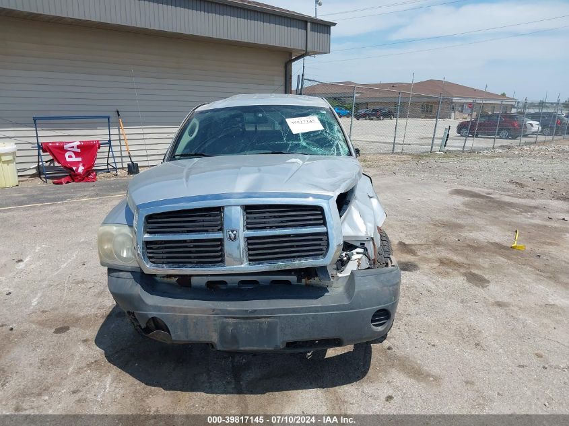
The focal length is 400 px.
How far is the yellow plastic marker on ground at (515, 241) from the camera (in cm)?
535.2
